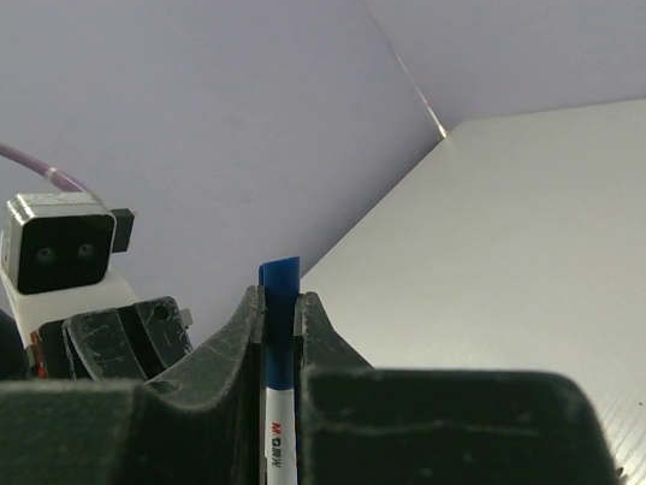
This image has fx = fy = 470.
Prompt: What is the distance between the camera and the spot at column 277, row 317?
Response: around 11.6 cm

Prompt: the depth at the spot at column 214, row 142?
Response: around 73.1 cm

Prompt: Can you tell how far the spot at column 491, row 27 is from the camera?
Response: around 68.8 cm

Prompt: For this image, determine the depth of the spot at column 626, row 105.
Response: around 61.5 cm

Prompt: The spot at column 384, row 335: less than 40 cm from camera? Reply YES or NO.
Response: NO

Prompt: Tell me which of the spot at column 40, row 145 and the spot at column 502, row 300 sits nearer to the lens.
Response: the spot at column 502, row 300

